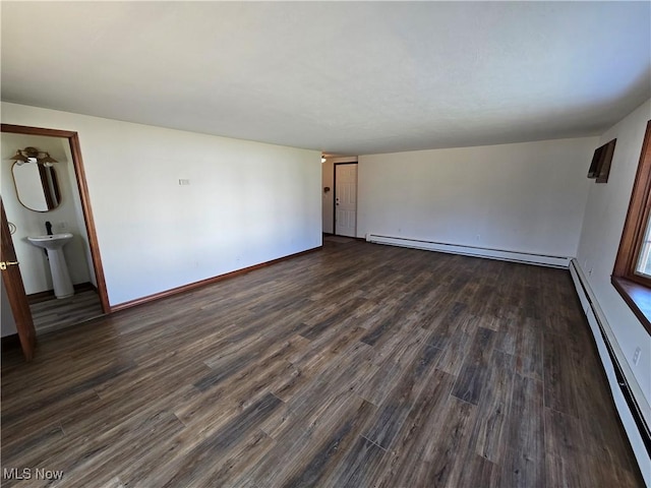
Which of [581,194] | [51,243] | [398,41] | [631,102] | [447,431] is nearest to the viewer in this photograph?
[398,41]

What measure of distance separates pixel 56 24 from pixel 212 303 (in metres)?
2.95

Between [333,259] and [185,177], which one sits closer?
[185,177]

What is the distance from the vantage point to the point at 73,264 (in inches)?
157

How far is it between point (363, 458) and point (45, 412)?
2188 mm

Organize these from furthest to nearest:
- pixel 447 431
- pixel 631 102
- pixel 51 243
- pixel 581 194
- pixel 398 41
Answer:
pixel 581 194 > pixel 51 243 > pixel 631 102 > pixel 447 431 > pixel 398 41

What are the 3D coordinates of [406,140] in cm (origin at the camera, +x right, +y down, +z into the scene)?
(141, -179, 469)

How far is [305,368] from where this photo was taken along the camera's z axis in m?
2.30

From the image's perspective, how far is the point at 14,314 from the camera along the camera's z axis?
2.28 metres

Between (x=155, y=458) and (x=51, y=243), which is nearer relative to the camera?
(x=155, y=458)

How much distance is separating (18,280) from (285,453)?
117 inches

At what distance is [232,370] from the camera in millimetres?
2289

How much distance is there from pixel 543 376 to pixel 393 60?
264 cm

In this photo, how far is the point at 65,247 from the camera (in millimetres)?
3910

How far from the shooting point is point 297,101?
2422 mm

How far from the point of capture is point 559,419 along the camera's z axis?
1.80 m

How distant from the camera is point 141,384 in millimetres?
2133

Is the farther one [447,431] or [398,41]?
[447,431]

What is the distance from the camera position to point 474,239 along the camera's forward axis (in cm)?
578

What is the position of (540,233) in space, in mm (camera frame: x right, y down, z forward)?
(4028, -200, 5051)

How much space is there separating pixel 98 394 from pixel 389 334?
8.20 ft

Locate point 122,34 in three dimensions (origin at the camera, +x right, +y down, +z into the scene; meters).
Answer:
(-1.02, -1.06, 1.36)

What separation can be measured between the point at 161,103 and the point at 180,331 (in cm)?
227
